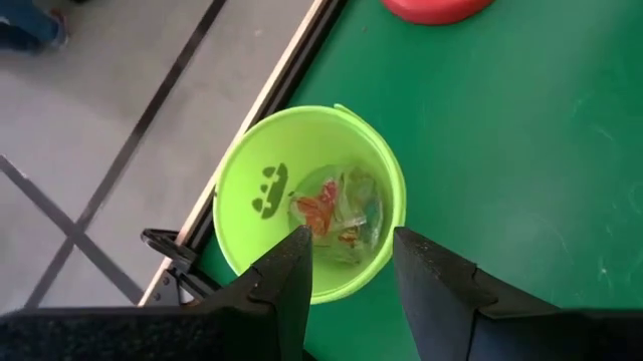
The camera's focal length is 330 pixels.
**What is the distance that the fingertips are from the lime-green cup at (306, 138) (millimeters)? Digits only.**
200

